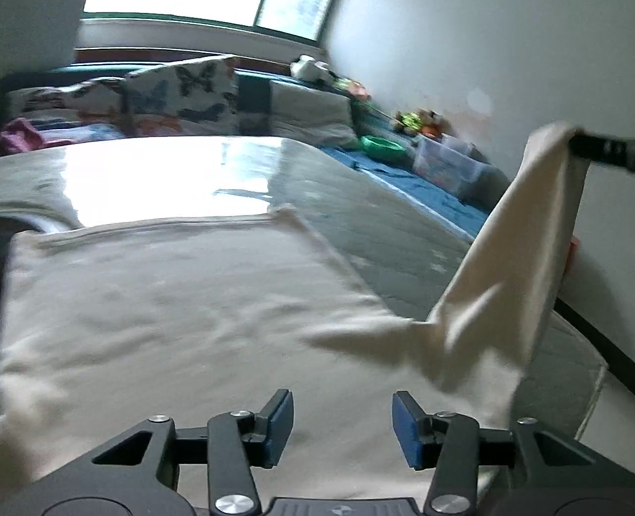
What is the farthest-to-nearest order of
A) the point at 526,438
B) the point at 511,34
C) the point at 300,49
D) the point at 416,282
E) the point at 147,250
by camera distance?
the point at 300,49
the point at 511,34
the point at 416,282
the point at 147,250
the point at 526,438

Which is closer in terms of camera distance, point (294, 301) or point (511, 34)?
point (294, 301)

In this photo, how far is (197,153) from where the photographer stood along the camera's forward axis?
21.53 inches

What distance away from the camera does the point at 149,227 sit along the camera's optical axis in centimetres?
32.2

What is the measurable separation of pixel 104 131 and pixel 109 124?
0.115m

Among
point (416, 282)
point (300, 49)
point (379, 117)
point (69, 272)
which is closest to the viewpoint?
point (69, 272)

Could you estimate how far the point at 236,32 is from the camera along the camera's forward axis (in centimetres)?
246.8

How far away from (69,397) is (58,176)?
0.360 meters

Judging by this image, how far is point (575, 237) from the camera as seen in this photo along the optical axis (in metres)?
1.676

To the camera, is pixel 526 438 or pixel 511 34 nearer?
pixel 526 438

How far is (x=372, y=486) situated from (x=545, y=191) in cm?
20.7

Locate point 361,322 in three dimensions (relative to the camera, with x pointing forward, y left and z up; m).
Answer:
(0.267, -0.033, -0.047)

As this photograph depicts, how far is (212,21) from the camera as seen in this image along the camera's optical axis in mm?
2410

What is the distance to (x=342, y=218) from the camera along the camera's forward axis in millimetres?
452

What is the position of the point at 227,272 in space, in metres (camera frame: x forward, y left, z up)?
(0.284, 0.071, -0.011)

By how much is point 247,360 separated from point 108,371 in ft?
0.280

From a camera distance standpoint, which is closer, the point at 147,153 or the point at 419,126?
the point at 147,153

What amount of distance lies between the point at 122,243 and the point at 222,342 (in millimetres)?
145

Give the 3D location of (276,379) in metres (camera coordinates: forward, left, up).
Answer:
(0.208, 0.025, -0.071)

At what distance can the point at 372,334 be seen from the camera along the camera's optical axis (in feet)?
0.833

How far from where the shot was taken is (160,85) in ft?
5.298

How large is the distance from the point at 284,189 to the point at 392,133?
2112 mm

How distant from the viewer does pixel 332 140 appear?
222.7 centimetres
